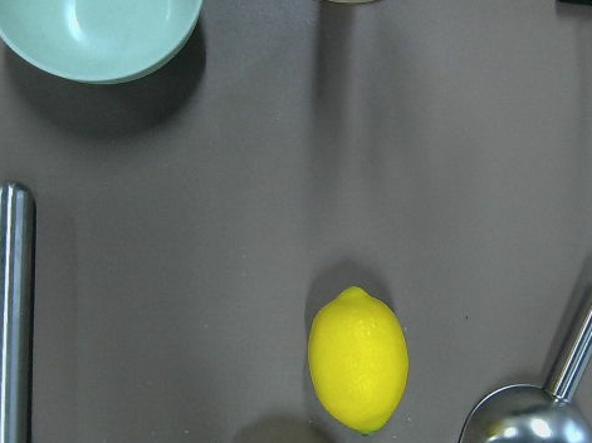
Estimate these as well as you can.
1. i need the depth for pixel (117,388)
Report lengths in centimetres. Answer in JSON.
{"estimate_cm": 39.8}
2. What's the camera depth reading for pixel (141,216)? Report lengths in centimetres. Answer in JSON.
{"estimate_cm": 40.6}
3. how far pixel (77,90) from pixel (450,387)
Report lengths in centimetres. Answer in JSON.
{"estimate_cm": 33.4}
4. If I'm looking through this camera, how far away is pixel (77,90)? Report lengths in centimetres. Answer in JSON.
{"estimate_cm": 41.0}
